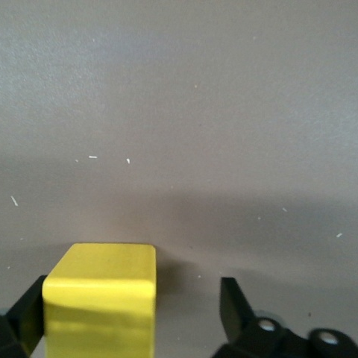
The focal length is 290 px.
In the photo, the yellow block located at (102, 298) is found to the left of the gripper.
